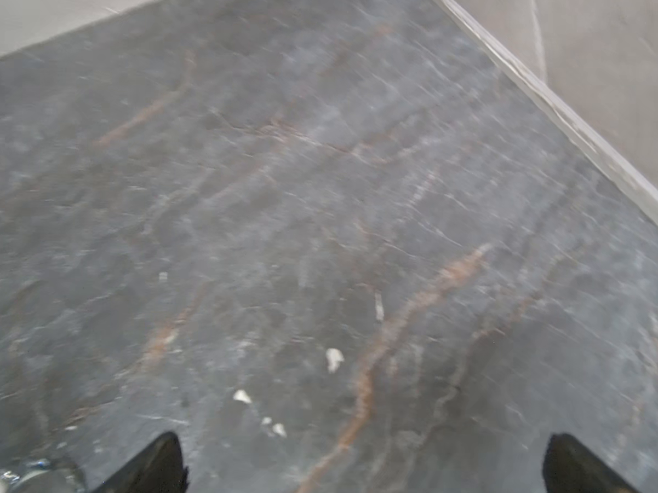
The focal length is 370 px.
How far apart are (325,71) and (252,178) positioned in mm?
105

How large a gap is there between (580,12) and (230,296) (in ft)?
0.985

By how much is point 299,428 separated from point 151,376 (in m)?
0.083

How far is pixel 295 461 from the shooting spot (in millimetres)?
168

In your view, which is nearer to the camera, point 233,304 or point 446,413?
point 446,413

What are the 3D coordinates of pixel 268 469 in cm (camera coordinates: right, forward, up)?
(-2.6, 16.9, -9.2)

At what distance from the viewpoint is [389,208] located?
21.9cm

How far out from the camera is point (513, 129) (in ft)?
0.746

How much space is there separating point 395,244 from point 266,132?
126 mm

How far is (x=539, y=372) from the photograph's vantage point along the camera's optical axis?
6.37 inches

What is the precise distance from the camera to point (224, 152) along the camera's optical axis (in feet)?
0.873

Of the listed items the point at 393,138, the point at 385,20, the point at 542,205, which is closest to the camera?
the point at 542,205

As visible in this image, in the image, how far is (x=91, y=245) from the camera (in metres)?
0.250

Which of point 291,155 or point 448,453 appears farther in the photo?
point 291,155

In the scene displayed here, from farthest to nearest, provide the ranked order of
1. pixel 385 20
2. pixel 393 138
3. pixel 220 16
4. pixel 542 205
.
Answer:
pixel 220 16, pixel 385 20, pixel 393 138, pixel 542 205

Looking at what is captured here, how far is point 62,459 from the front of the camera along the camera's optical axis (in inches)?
7.54

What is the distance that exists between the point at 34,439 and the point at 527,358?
242 millimetres

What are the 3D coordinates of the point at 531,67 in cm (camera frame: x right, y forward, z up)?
(18.2, 30.7, 15.0)

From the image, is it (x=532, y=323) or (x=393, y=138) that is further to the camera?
(x=393, y=138)

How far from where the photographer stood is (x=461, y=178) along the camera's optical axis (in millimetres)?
219

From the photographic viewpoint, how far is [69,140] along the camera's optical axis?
0.303 m

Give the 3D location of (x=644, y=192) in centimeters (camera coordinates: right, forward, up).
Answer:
(23.4, 24.5, 3.7)

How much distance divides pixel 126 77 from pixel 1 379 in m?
0.226
